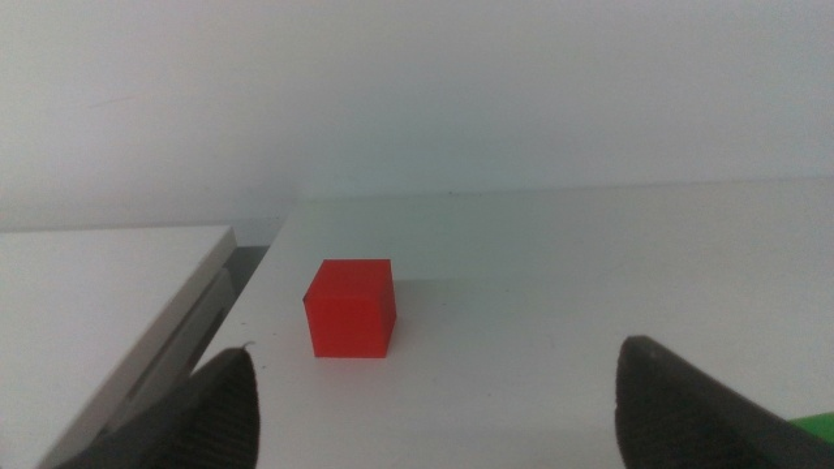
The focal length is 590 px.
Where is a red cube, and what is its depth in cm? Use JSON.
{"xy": [348, 298], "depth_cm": 39.3}
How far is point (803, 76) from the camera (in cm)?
58.2
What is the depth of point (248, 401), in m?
0.113
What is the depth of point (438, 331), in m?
0.438
